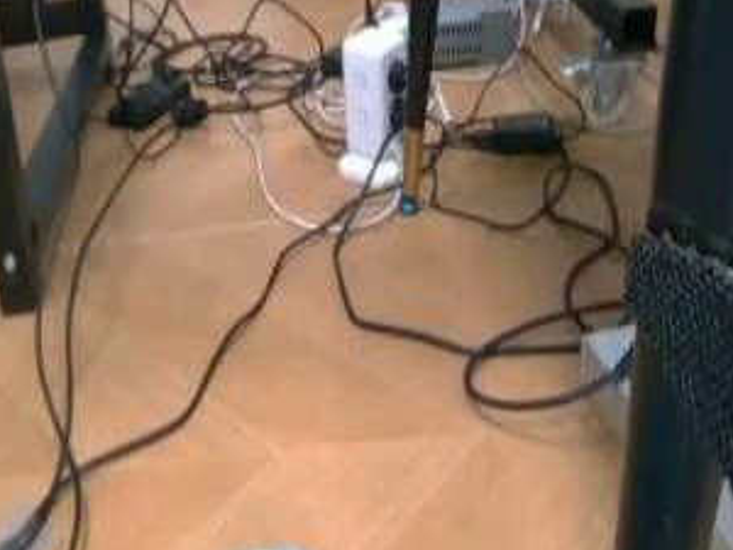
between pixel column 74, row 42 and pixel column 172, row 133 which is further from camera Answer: pixel column 74, row 42
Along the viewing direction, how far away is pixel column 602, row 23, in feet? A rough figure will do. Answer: 4
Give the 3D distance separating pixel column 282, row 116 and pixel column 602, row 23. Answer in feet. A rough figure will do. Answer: 2
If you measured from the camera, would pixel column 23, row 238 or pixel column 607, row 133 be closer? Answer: pixel column 23, row 238
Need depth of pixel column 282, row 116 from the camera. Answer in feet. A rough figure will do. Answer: 5
